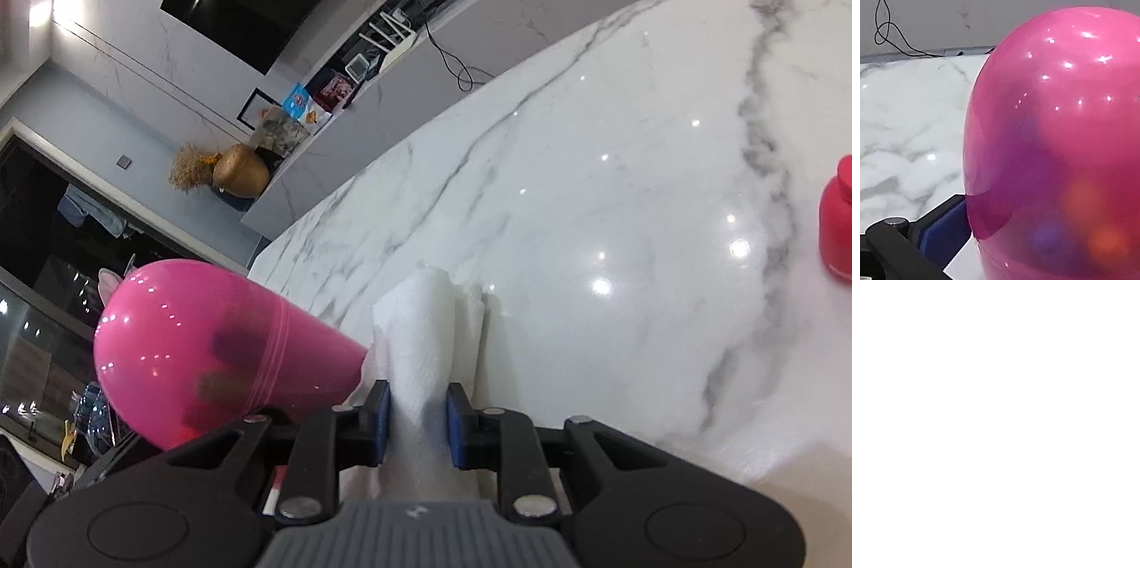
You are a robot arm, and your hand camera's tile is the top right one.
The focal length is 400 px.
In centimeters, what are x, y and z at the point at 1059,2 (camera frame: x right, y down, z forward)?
(20.5, -49.8, 136.1)

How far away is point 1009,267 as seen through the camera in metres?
0.12

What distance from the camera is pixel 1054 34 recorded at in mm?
104

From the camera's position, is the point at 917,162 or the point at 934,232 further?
the point at 917,162

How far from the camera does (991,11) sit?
137.6cm

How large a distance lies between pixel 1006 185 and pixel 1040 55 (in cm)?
3.6

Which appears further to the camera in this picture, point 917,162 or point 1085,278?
point 917,162

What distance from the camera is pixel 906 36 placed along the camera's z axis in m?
1.41

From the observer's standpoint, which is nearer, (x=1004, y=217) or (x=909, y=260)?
(x=909, y=260)

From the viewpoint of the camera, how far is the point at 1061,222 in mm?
102

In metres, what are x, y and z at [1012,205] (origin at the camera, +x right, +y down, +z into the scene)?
(0.003, 0.018, 0.108)

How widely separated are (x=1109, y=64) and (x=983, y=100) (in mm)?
36

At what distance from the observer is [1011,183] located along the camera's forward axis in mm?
106

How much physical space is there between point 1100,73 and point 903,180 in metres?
0.22

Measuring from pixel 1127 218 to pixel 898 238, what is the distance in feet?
0.19

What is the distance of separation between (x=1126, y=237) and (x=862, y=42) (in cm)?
147.0

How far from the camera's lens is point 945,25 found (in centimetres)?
139.4

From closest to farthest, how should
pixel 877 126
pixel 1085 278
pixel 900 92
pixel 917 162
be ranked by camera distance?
1. pixel 1085 278
2. pixel 917 162
3. pixel 877 126
4. pixel 900 92

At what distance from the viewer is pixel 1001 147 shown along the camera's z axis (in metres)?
0.10

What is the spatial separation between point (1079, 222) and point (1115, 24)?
0.06 metres

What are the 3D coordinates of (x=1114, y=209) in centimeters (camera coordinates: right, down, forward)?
(2.9, 1.8, 9.8)

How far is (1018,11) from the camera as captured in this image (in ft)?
4.51

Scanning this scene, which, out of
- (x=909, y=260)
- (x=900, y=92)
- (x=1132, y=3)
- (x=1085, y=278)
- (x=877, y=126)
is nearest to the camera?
(x=909, y=260)
